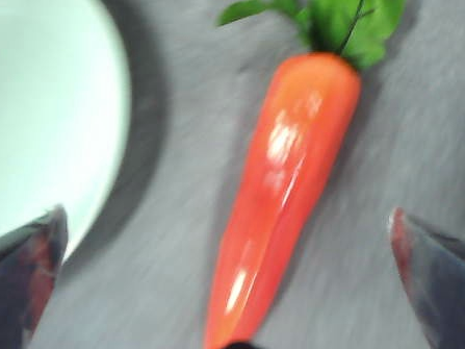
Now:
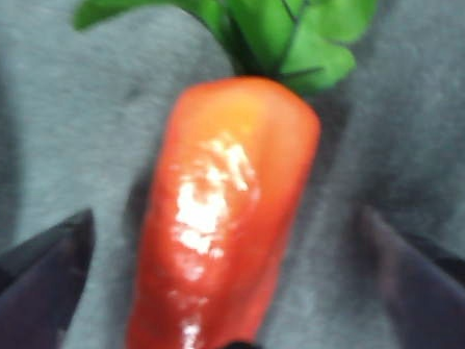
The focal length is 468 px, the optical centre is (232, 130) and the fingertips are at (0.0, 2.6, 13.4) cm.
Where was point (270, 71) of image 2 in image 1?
[335, 52]
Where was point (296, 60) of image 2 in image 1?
[350, 48]
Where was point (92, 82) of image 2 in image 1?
[217, 59]
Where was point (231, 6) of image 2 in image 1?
[313, 15]
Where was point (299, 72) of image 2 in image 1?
[351, 55]
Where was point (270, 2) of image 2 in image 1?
[337, 13]
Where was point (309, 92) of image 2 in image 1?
[357, 67]
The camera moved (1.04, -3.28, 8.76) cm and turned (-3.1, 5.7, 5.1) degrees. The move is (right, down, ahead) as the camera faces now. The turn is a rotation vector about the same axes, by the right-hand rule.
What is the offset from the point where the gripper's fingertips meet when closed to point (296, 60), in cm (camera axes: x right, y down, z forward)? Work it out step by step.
In image 1: (350, 48)
Lens distortion: small
Corrected for the turn = (350, 48) rotated by (3.1, -5.7, -5.1) degrees = (294, 15)
Disparity in y = 15 - 60 = -45 px
Pixels from centre = 15 - 130 = -115 px
Depth = (focal length · move down - pixels from centre · move ahead) / disparity = (468 · (-3.28) - (-115) · 8.76) / (-45) = (-1535.04 - (-1007.4)) / (-45) = -527.64 / (-45) = 11.7 cm
Right of the camera = (x - centre x) · depth / focal length = (296 - 232) · 11.7 / 468 = 1.6 cm
Down from the camera = (y - centre y) · depth / focal length = (60 - 130) · 11.7 / 468 = -1.8 cm
Offset = (right, down, depth) - fingertips = (1.6, -1.8, 11.7) - (0.0, 2.6, 13.4) = (1.6, -4.4, -1.7) cm
If I closed now, would that point be between the fingertips? no
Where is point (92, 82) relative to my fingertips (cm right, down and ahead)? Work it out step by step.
In image 1: (217, 59)
Lens distortion: small
Corrected for the turn = (217, 59) rotated by (3.1, -5.7, -5.1) degrees = (162, 36)
Disparity in x = 162 - 92 = 70 px
Pixels from centre = 162 - 232 = -70 px
Depth = (focal length · move right - pixels from centre · move ahead) / disparity = (468 · 1.04 - (-70) · 8.76) / 70 = (486.72 - (-613.2)) / 70 = 1099.92 / 70 = 15.7 cm
Right of the camera = (x - centre x) · depth / focal length = (92 - 232) · 15.7 / 468 = -4.7 cm
Down from the camera = (y - centre y) · depth / focal length = (82 - 130) · 15.7 / 468 = -1.6 cm
Offset = (right, down, depth) - fingertips = (-4.7, -1.6, 15.7) - (0.0, 2.6, 13.4) = (-4.7, -4.2, 2.3) cm
If I closed now, would that point be between the fingertips? no
